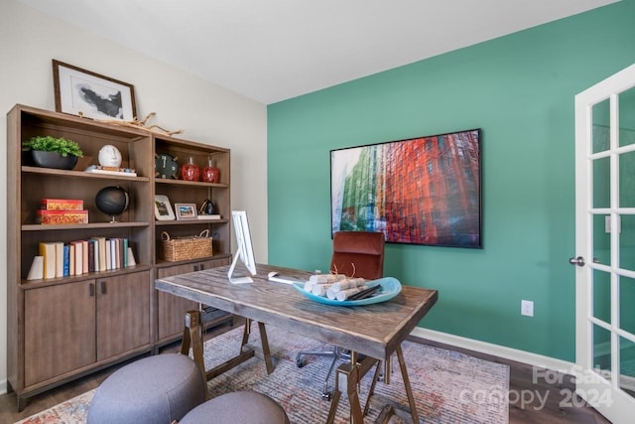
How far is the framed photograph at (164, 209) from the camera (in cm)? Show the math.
Edge pixels: (164, 195), (164, 220)
True span ≈ 23.5 cm
Span in the image = 220 - 195 = 25 px
Focal length ≈ 280 px
Depth = focal length * true span / span in the image = 280 * 23.5 / 25 = 263.2 cm
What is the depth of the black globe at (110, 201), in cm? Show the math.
Edge pixels: (94, 200), (129, 200)
True span ≈ 27.4 cm
Span in the image = 129 - 94 = 35 px
Depth = focal length * true span / span in the image = 280 * 27.4 / 35 = 219.2 cm
